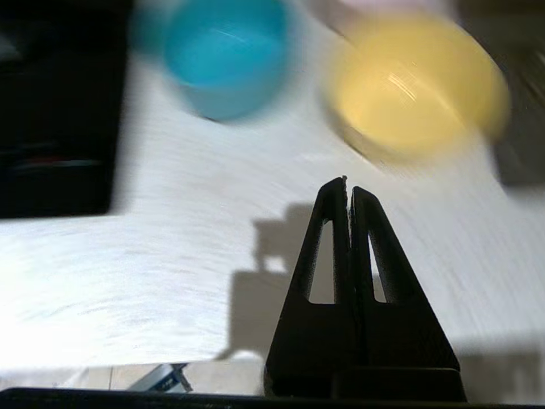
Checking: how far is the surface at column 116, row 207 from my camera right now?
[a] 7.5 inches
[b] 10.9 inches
[b]
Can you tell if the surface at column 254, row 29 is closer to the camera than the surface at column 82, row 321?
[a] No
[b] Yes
[a]
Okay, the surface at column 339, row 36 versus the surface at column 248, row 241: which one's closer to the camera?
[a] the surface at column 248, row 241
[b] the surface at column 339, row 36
[a]
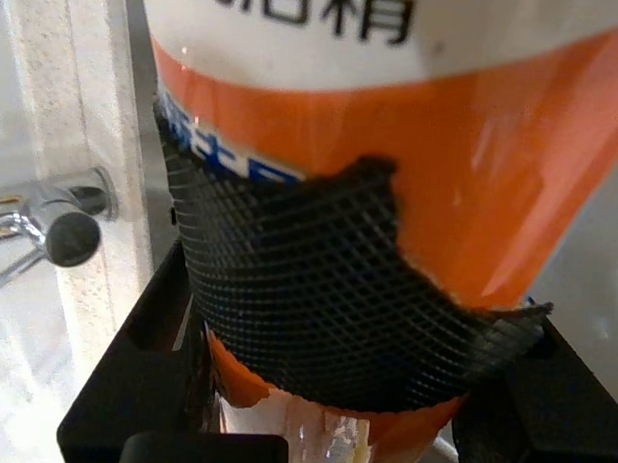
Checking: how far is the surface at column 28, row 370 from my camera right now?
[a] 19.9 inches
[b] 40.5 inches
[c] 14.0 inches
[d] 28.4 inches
[a]
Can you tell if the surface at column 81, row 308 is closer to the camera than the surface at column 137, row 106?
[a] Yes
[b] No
[b]
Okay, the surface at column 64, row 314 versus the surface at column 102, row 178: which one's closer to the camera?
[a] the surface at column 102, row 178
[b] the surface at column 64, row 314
[a]
